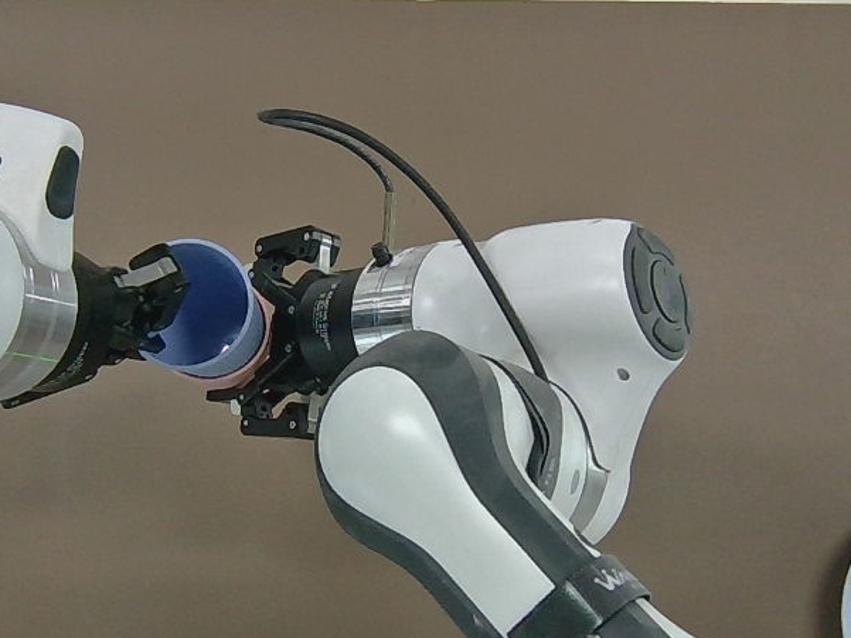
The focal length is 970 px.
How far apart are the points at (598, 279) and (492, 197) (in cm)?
44.1
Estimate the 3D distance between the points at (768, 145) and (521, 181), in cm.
22.7
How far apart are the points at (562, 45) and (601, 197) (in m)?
0.146
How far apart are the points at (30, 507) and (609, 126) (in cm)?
62.0
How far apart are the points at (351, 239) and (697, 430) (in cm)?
35.2
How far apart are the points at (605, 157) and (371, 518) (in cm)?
57.4
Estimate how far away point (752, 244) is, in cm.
87.8
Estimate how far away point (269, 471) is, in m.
0.852
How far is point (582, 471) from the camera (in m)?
0.469
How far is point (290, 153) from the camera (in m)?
0.884
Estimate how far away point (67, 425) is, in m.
0.854
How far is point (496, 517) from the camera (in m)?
0.388
